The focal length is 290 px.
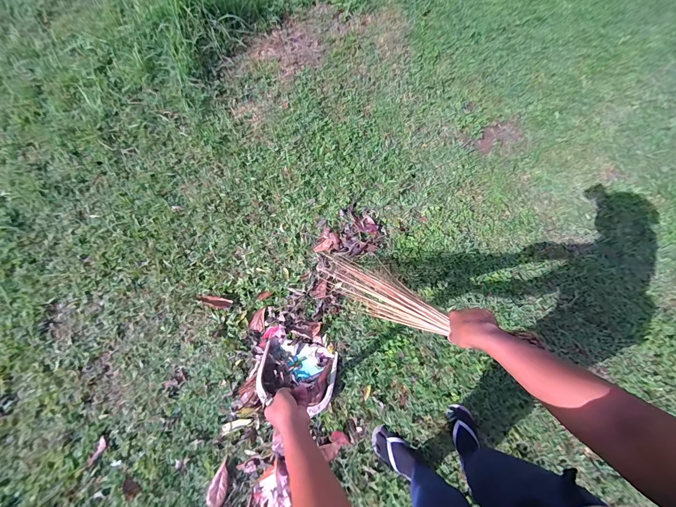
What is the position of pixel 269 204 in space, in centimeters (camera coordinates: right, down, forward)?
(-32.9, -23.3, 140.9)

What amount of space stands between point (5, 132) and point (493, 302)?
233.2 cm

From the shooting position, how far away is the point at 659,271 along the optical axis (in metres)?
1.200

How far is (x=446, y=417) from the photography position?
106.0 centimetres

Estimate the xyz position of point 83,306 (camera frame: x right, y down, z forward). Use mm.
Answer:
(-1053, 220, 1214)

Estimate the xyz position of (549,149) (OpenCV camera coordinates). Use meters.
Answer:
(1.044, -0.511, 1.447)

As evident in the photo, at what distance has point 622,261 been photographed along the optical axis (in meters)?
1.233

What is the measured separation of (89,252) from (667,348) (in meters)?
2.359

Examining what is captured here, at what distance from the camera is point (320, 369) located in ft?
3.595

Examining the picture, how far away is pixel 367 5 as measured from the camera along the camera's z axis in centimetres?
175.5

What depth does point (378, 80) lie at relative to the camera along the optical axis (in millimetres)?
1613

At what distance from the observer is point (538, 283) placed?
3.993ft

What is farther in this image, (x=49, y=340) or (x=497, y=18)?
(x=497, y=18)

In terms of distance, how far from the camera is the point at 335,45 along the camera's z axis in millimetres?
1666

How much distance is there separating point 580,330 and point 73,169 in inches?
90.72

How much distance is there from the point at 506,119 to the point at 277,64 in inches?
49.70

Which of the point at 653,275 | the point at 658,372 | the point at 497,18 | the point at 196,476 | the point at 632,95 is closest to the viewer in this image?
the point at 196,476

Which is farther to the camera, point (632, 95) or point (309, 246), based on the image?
point (632, 95)

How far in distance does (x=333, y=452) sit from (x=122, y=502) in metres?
0.697

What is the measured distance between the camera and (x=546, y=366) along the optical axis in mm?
390

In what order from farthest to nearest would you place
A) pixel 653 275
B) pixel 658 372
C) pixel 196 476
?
pixel 653 275 > pixel 658 372 > pixel 196 476

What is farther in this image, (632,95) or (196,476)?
(632,95)

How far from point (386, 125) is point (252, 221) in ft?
2.831
